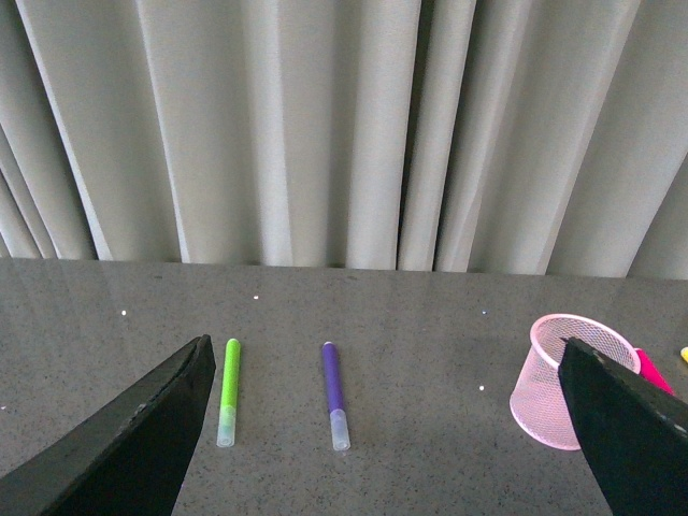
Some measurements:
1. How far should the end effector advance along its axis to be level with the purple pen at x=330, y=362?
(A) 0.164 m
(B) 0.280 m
(B) 0.280 m
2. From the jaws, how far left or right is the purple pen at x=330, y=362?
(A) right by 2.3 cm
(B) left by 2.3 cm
(B) left by 2.3 cm
